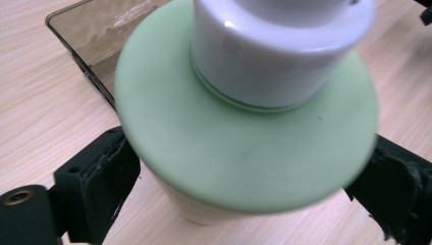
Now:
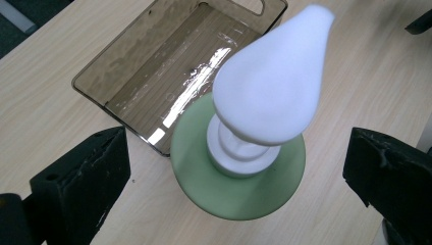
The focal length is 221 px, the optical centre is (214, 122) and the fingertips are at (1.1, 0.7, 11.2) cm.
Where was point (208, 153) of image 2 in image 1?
[191, 59]
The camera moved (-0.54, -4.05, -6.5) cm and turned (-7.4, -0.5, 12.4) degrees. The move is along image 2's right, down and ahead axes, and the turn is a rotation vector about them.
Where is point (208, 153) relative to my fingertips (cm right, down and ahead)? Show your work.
Match in image 1: (191, 59)
Lens distortion: small
Corrected for the turn = (191, 59) rotated by (7.4, 0.5, -12.4) degrees = (175, 34)
Shift in y = 34 − 153 = -119 px
Pixels from centre = 34 − 122 = -88 px
Depth = (focal length × move down − pixels from centre × move ahead) ÷ shift = (221 × (-4.05) − (-88) × (-6.5)) ÷ (-119) = (-895.05 − 572) ÷ (-119) = -1467.05 ÷ (-119) = 12.3 cm
Right of the camera = (x − centre x) × depth ÷ focal length = (208 − 214) × 12.3 ÷ 221 = -0.3 cm
Down from the camera = (y − centre y) × depth ÷ focal length = (153 − 122) × 12.3 ÷ 221 = 1.7 cm
Offset = (right, down, depth) − fingertips = (-0.3, 1.7, 12.3) − (1.1, 0.7, 11.2) = (-1.4, 1.0, 1.1) cm
Between the fingers? maybe
